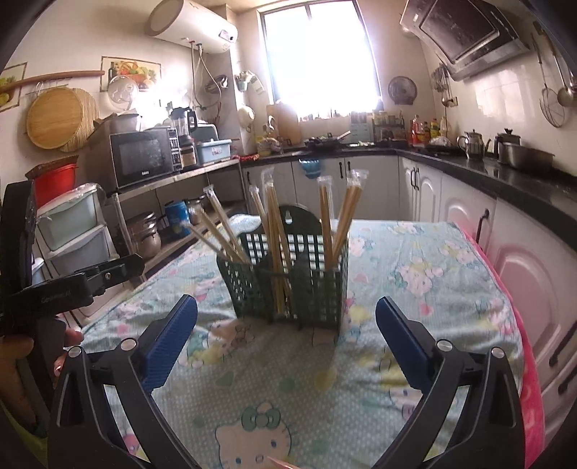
depth reading for the spot at (242, 321) (centimeters) = 32.7
the spot at (358, 235) camera range (centimeters) = 55.4
closer one (the spot at (260, 372), the spot at (300, 65)) = spot at (260, 372)
the spot at (165, 75) to the spot at (435, 240) dist (centimeters) = 204.8
line length the spot at (260, 372) to the spot at (358, 235) (centimeters) = 42.2
farther from camera (the spot at (435, 240) vs the spot at (165, 75)) = spot at (165, 75)
the spot at (242, 321)–the spot at (300, 65) distance (centimeters) = 248.9
depth reading for the spot at (285, 145) (centimeters) = 208.1
